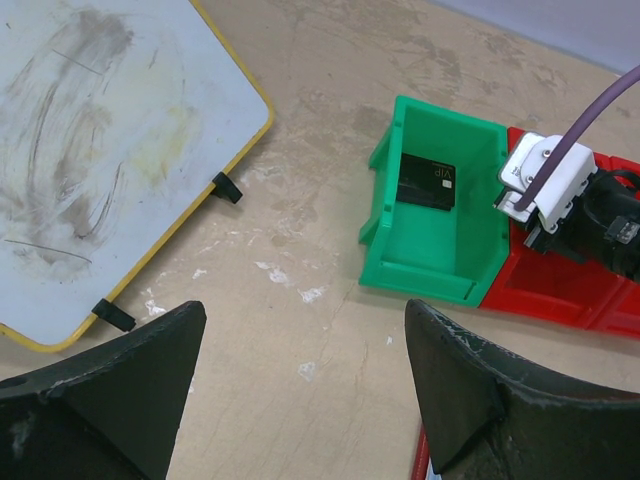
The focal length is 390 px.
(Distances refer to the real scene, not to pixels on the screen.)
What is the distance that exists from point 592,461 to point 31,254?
0.336m

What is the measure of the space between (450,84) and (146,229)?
0.409 m

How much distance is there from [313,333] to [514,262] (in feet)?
0.634

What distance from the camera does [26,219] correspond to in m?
0.275

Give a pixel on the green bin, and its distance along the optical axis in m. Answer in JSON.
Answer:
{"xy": [435, 275], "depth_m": 0.358}

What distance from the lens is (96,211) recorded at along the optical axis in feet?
0.996

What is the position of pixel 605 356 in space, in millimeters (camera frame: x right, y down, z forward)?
(305, 123, 417)

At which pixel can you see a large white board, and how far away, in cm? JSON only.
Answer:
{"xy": [91, 131], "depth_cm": 29.8}

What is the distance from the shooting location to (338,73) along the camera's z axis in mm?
471

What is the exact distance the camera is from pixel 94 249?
30.4 centimetres

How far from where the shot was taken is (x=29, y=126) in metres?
0.273

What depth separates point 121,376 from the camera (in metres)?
0.085

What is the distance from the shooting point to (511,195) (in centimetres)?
28.5

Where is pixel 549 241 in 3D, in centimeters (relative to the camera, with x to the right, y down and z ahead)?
(18.4, -0.2, 31.7)

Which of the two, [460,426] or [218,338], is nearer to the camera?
[460,426]

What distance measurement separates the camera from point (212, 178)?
36.4 centimetres

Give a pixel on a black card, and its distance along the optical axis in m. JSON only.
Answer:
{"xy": [427, 180], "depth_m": 0.437}

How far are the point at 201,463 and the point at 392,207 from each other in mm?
263

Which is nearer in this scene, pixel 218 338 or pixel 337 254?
pixel 218 338

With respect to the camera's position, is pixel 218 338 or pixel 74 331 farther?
pixel 218 338
